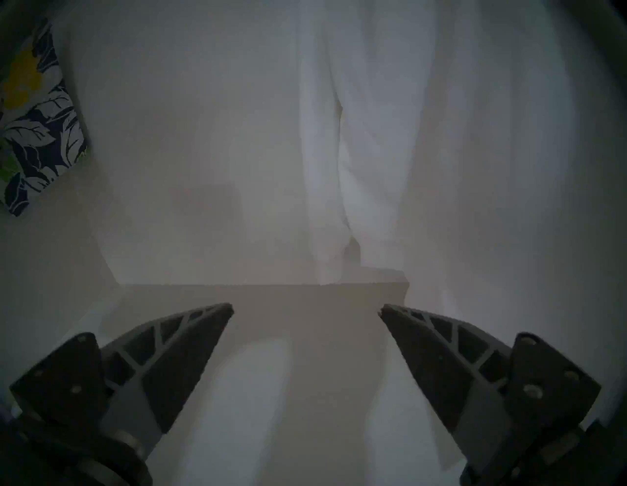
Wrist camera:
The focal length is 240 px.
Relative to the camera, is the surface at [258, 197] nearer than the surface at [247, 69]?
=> no
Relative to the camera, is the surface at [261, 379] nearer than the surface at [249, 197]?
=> yes
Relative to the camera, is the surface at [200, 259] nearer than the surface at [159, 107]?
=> no
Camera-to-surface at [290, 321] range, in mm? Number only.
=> 485
